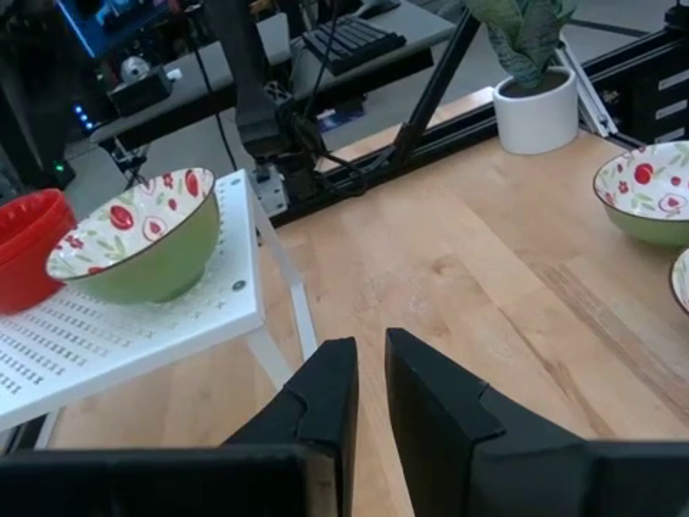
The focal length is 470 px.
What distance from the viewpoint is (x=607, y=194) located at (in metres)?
0.43

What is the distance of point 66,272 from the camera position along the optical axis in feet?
0.94

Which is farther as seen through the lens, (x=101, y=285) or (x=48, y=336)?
(x=48, y=336)

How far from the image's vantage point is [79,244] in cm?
31.6

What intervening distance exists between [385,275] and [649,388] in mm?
258

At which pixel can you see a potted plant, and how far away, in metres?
[533,106], 0.568 metres

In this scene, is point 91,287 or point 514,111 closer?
point 91,287

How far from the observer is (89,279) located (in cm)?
25.1

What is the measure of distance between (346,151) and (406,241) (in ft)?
0.99

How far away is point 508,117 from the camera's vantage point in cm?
59.5

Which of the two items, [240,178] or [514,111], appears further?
[514,111]

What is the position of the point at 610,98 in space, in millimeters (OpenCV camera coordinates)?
(385, -232, 691)

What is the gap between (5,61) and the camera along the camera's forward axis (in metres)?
0.26

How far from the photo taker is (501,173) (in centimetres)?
59.5

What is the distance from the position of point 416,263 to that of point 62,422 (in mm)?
424

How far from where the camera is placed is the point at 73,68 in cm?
29.2

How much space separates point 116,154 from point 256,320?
3.003 ft

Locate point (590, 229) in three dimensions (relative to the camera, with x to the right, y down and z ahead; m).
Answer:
(0.239, -0.029, 0.463)
